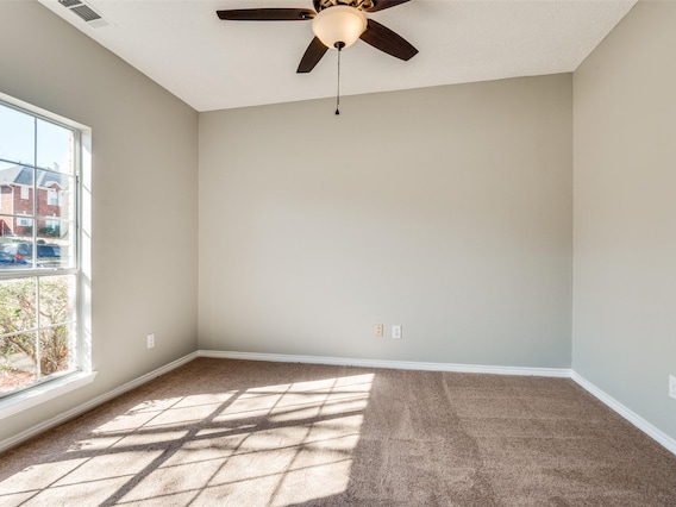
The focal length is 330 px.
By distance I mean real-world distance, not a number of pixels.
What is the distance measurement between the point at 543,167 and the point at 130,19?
11.4 ft

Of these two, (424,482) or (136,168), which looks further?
(136,168)

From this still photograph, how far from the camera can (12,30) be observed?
6.05ft

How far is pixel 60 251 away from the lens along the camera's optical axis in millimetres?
2248

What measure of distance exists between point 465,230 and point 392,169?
91 cm

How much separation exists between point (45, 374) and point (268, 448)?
160cm

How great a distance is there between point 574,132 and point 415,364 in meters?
2.53

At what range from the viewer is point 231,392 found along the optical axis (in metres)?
2.69

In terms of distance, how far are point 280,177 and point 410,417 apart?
250 centimetres

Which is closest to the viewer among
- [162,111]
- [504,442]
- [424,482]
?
[424,482]

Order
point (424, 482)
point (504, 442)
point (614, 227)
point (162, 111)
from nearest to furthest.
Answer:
point (424, 482), point (504, 442), point (614, 227), point (162, 111)

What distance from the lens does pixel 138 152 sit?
2.77 m

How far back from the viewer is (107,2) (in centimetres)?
205

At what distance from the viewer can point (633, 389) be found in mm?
2310

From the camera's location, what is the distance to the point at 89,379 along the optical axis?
2312mm

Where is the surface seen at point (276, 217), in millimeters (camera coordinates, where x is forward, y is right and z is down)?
(3472, -651, -382)

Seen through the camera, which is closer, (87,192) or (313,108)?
(87,192)

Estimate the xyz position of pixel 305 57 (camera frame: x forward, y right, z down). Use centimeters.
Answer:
(220, -22, -130)

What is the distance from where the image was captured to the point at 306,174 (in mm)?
3422

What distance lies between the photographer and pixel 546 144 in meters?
3.07

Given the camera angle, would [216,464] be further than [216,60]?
No

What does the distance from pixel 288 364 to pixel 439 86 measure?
3.10 m

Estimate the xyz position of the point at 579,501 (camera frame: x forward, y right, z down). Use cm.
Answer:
(158, 110, 114)
